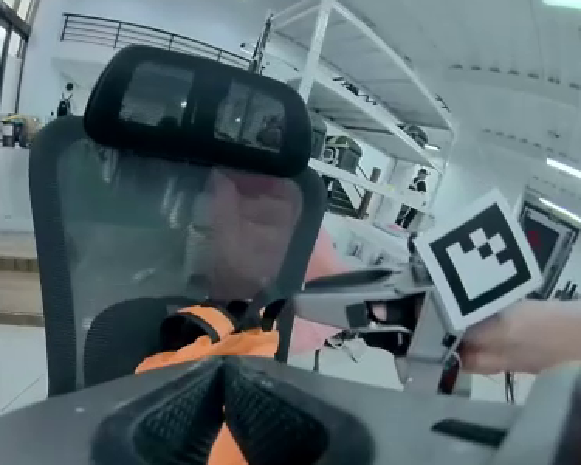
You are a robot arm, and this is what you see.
Of pixel <127, 197> and pixel <417, 112>, the shallower in depth is pixel <127, 197>.
Of pixel <25, 140> and pixel <271, 120>, the shallower in depth is pixel <271, 120>.
Of pixel <45, 228> and pixel <64, 73>, the shallower in depth is pixel <45, 228>.
